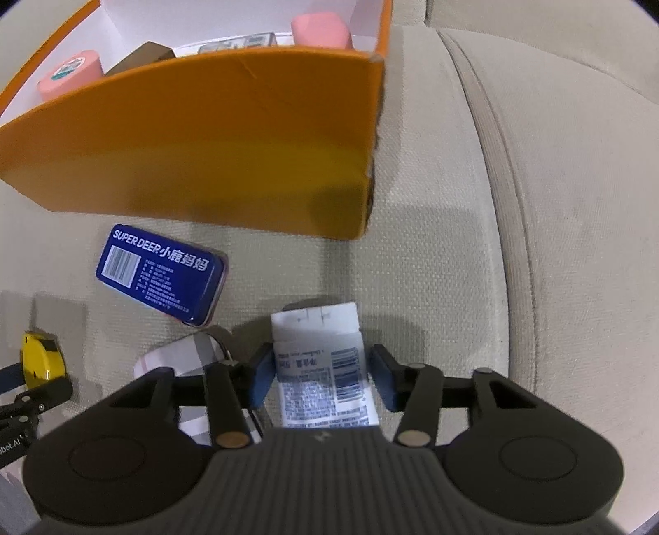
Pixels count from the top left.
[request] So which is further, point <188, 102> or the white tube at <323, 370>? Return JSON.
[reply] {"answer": "white tube at <323, 370>"}
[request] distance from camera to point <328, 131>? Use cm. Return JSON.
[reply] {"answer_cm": 8.4}
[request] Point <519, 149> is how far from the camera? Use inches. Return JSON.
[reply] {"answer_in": 7.4}
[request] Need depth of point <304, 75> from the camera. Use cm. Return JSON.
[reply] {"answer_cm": 6.4}
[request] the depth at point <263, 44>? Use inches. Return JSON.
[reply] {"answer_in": 4.8}
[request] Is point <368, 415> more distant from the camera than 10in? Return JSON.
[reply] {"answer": false}
